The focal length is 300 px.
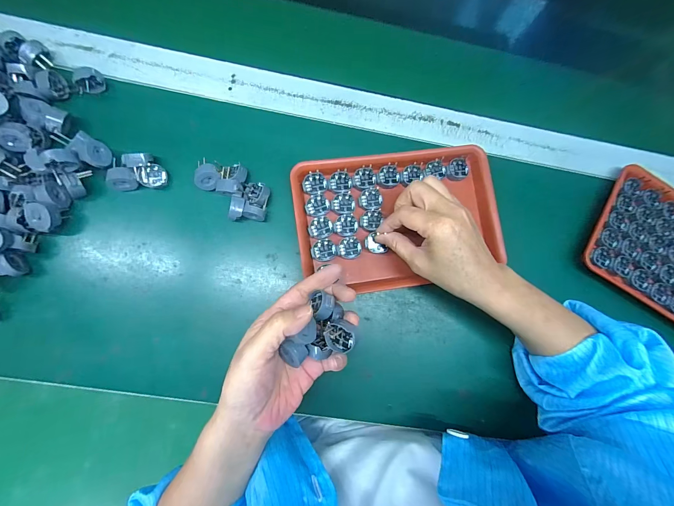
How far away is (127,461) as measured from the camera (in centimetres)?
107.4

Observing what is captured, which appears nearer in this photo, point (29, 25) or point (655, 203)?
point (29, 25)

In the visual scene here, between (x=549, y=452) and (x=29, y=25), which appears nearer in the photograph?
(x=549, y=452)

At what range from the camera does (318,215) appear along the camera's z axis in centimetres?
35.1

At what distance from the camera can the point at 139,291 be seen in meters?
0.334

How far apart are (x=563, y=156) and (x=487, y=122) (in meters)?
0.113

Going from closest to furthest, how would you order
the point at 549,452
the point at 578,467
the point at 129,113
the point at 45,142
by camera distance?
the point at 578,467, the point at 549,452, the point at 45,142, the point at 129,113

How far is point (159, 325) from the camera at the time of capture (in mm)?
332

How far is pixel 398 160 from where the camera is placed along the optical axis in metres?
0.345

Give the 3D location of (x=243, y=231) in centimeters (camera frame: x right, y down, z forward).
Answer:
(-10.9, -2.5, 35.3)

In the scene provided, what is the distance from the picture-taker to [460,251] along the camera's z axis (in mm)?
274

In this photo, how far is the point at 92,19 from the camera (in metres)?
0.487

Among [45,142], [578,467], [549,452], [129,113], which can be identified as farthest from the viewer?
[129,113]

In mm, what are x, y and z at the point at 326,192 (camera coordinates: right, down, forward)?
(-12, -71, 355)

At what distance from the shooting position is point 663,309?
370mm

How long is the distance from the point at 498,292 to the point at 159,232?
0.365 meters

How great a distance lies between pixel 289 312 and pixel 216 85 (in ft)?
0.994

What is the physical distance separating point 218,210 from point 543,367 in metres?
0.399

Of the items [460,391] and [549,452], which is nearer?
[549,452]

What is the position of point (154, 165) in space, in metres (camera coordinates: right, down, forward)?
(-0.204, -0.098, 0.338)

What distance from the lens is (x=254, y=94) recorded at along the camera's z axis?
37.3 centimetres

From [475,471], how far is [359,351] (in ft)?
0.491

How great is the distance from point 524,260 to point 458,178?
7.00 inches
